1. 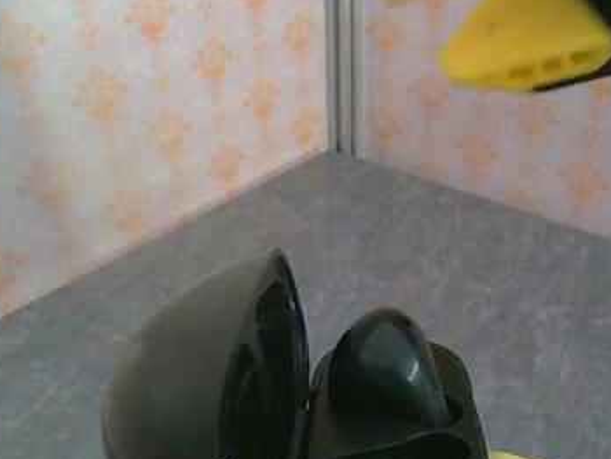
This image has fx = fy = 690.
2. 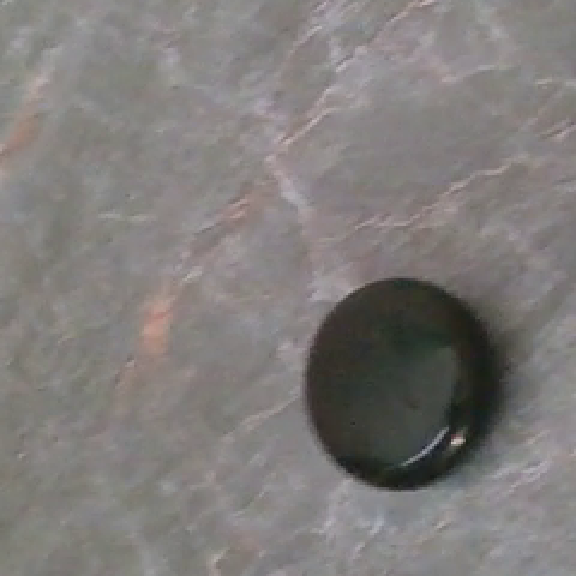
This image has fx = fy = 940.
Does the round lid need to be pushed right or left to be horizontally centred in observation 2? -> Left
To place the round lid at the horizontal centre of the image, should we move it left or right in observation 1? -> Right
